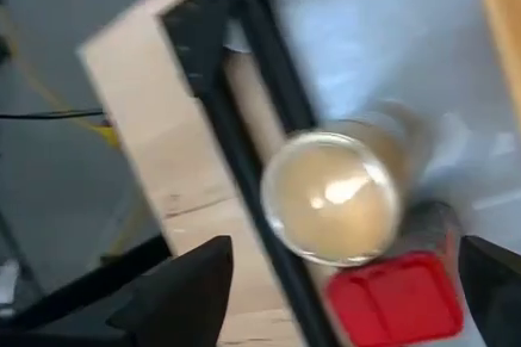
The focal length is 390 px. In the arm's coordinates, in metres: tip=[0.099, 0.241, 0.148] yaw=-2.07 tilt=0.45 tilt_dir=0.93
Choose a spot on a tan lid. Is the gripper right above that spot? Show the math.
Tan lid: at (330, 197)
Going straight down, the gripper lands at: (392, 206)
Error right in the picture ≈ -0.025 m
Error up in the picture ≈ 0.001 m
Picture right, in the arm's axes = (cos(yaw), sin(yaw)) = (cos(-2.07), sin(-2.07)) = (-0.479, -0.878)
Picture up, in the arm's axes = (-sin(yaw), cos(yaw)) = (0.878, -0.479)
Move = error right × picture right + error up × picture up = -0.025 × (-0.479, -0.878) + 0.001 × (0.878, -0.479) = (0.013, 0.021) m
Goal = tip + move = (0.099, 0.241) + (0.013, 0.021) = (0.112, 0.262) m
Distance to move = √(0.013² + 0.021²) = 0.025 m
Lined up (within 0.02 m)? 0.025 ≥ 0.02, so no
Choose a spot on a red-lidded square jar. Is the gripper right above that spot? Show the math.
Red-lidded square jar: at (395, 301)
Going straight down, the gripper lands at: (392, 206)
Error right in the picture ≈ -0.001 m
Error up in the picture ≈ -0.053 m
Picture right, in the arm's axes = (cos(yaw), sin(yaw)) = (cos(-2.07), sin(-2.07)) = (-0.479, -0.878)
Picture up, in the arm's axes = (-sin(yaw), cos(yaw)) = (0.878, -0.479)
Move = error right × picture right + error up × picture up = -0.001 × (-0.479, -0.878) + (-0.053) × (0.878, -0.479) = (-0.046, 0.026) m
Goal = tip + move = (0.099, 0.241) + (-0.046, 0.026) = (0.053, 0.267) m
Distance to move = √((-0.046)² + 0.026²) = 0.053 m
Lined up (within 0.02 m)? 0.053 ≥ 0.02, so no
